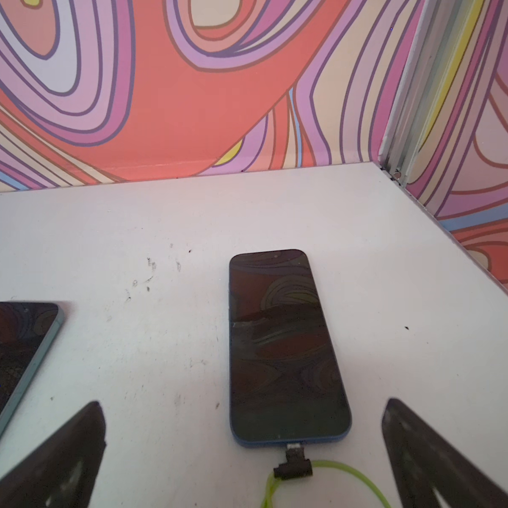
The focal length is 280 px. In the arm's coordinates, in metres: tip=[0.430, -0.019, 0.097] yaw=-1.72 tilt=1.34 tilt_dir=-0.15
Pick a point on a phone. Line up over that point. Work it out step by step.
Phone: pixel (289, 397)
Where the gripper would land: (245, 490)
Offset right in the picture ≈ 0.027 m
Offset up in the picture ≈ 0.041 m
Picture right, in the arm's axes = (cos(yaw), sin(yaw)) = (cos(-1.72), sin(-1.72)) = (-0.149, -0.989)
Picture up, in the arm's axes = (-sin(yaw), cos(yaw)) = (0.989, -0.149)
Move = offset right * picture right + offset up * picture up = 0.027 * (-0.149, -0.989) + 0.041 * (0.989, -0.149) = (0.037, -0.033) m
New position = tip + move = (0.430, -0.019) + (0.037, -0.033) = (0.467, -0.052) m
Length of the move = sqrt(0.037^2 + (-0.033)^2) = 0.050 m
Already lined up (within 0.02 m)? 0.050 >= 0.02, so no
